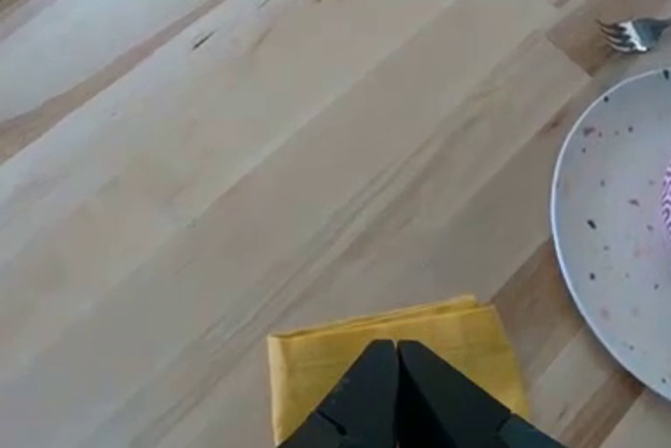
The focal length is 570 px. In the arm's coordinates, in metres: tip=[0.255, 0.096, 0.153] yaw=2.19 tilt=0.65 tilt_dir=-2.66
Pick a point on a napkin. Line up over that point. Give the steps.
Napkin: pixel (456, 326)
Spot straight below the gripper: (342, 413)
Error right in the image: about 0.054 m
Error up in the image: about 0.040 m
Image right, in the arm's axes = (cos(yaw), sin(yaw)) = (cos(2.19), sin(2.19)) = (-0.580, 0.814)
Image up, in the arm's axes = (-sin(yaw), cos(yaw)) = (-0.814, -0.580)
Move = error right * image right + error up * image up = 0.054 * (-0.580, 0.814) + 0.040 * (-0.814, -0.580) = (-0.064, 0.021) m
Goal = tip + move = (0.255, 0.096) + (-0.064, 0.021) = (0.191, 0.117) m
Length of the move = sqrt((-0.064)^2 + 0.021^2) = 0.067 m
Lined up before the move (within 0.02 m)? 0.067 >= 0.02, so no
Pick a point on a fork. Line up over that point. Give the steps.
Fork: pixel (631, 35)
Spot straight below the gripper: (342, 413)
Error right in the image: about 0.178 m
Error up in the image: about 0.226 m
Image right, in the arm's axes = (cos(yaw), sin(yaw)) = (cos(2.19), sin(2.19)) = (-0.580, 0.814)
Image up, in the arm's axes = (-sin(yaw), cos(yaw)) = (-0.814, -0.580)
Move = error right * image right + error up * image up = 0.178 * (-0.580, 0.814) + 0.226 * (-0.814, -0.580) = (-0.287, 0.014) m
Goal = tip + move = (0.255, 0.096) + (-0.287, 0.014) = (-0.032, 0.110) m
Length of the move = sqrt((-0.287)^2 + 0.014^2) = 0.287 m
Lined up before the move (within 0.02 m)? 0.287 >= 0.02, so no
